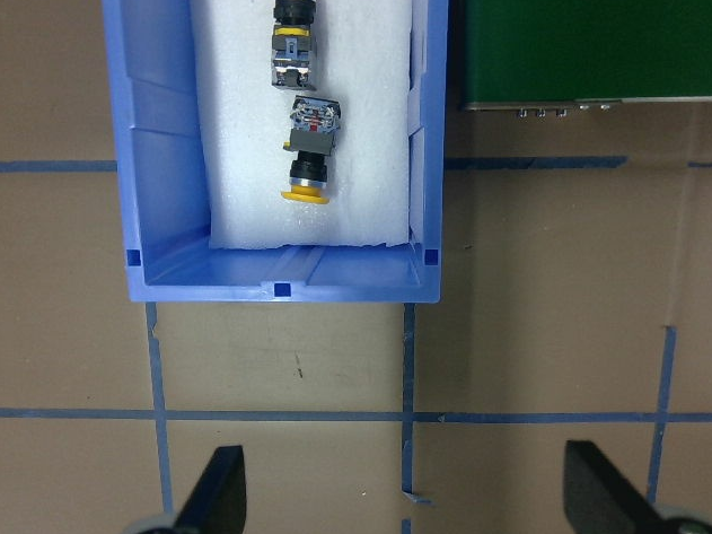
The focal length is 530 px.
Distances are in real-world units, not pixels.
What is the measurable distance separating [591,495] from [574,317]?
15.54 inches

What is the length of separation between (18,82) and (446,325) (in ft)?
1.431

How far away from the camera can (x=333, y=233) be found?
0.447 m

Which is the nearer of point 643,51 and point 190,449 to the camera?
point 643,51

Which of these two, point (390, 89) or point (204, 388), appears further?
point (204, 388)

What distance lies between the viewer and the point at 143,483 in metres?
0.551

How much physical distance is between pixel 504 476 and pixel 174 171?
1.392 ft

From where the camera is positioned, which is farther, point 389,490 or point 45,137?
point 389,490

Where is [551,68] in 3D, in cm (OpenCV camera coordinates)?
(13.9, -14.2, 37.2)

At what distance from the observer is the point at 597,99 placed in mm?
375

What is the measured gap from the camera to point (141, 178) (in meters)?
0.345

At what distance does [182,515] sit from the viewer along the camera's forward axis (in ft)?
0.355

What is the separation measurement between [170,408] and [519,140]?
41.8 cm

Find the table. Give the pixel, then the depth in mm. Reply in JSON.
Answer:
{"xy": [527, 336], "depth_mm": 493}

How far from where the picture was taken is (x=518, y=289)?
1.582 feet

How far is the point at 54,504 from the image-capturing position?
0.563 meters

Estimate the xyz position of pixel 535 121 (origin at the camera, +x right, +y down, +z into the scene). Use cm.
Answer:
(15.3, -12.4, 44.6)

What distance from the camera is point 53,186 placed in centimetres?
48.0
